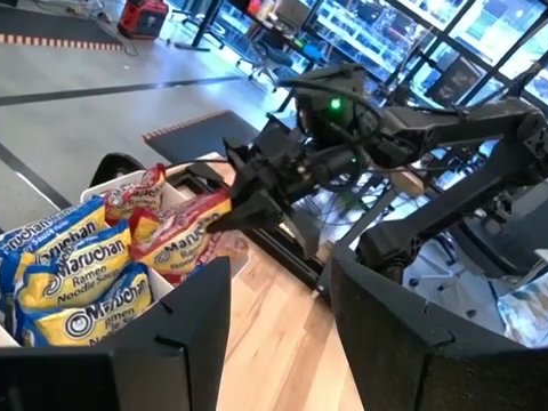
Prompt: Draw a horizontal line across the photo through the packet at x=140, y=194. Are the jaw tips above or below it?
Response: below

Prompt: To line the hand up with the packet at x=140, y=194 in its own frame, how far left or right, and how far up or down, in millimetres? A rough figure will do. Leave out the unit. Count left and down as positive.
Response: +143, +84

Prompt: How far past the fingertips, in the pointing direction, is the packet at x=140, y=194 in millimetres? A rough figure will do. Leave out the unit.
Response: 340

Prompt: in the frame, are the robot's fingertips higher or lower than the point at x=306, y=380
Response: higher

